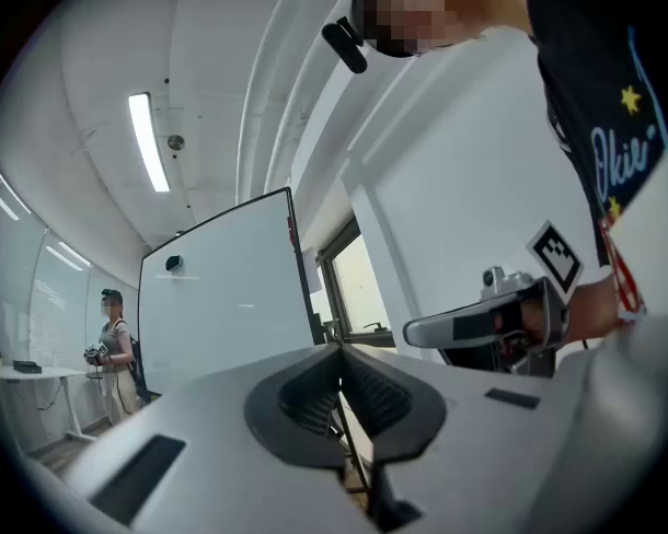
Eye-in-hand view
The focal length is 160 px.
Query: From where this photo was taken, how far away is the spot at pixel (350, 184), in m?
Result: 0.749
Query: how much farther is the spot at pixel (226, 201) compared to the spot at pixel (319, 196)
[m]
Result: 1.475
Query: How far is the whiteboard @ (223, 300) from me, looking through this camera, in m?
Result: 0.618
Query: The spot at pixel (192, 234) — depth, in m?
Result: 0.747
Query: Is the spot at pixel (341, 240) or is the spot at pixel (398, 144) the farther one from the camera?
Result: spot at pixel (341, 240)
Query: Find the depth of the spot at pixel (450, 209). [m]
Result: 0.426
